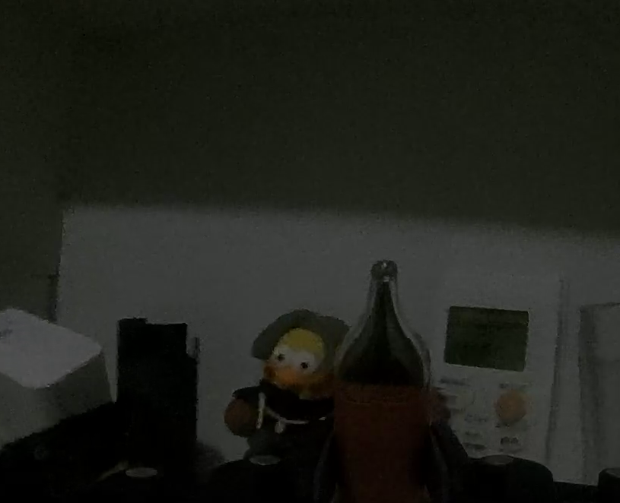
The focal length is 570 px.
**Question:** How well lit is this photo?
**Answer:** Very dim and grainy.

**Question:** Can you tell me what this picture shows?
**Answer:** A dark scene with a glass bottle, a small plush figure in a hat, a white remote-like device with a screen, and a few black and white objects in front of a pale surface.

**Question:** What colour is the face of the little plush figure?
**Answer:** Its face is yellow, with orange around the lower part.

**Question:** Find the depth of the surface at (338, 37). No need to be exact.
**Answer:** 9in

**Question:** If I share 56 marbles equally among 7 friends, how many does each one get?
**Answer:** Each friend gets 8 marbles.

